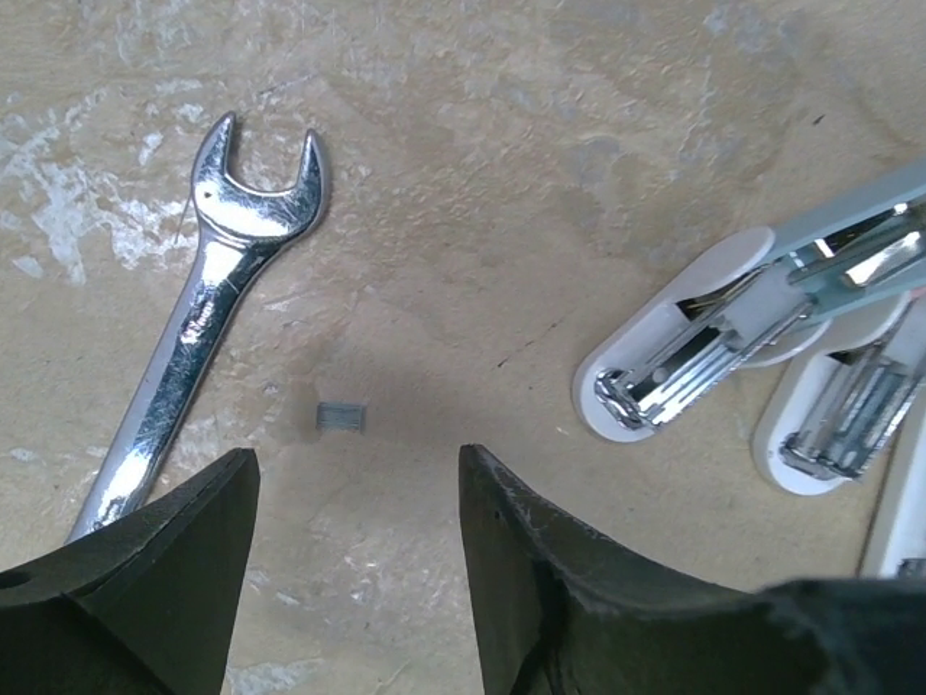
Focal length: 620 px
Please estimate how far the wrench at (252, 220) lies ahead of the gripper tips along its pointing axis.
Approximately 5.1 cm.
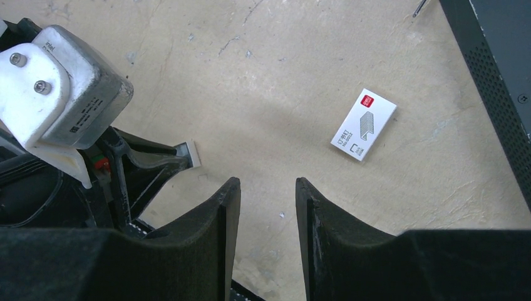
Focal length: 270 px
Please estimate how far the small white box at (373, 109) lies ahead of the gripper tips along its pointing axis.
Approximately 8.8 cm.
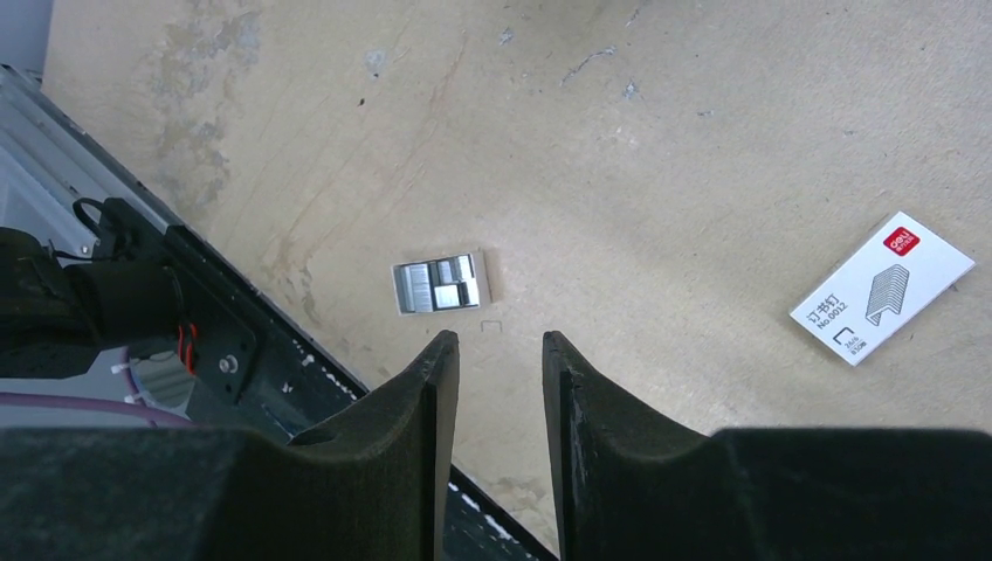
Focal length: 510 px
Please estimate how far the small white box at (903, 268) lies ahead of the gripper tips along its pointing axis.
Approximately 4.1 cm.
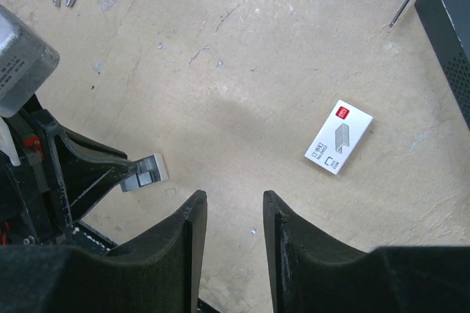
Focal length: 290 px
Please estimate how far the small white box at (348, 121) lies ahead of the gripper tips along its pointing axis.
Approximately 9.2 cm.
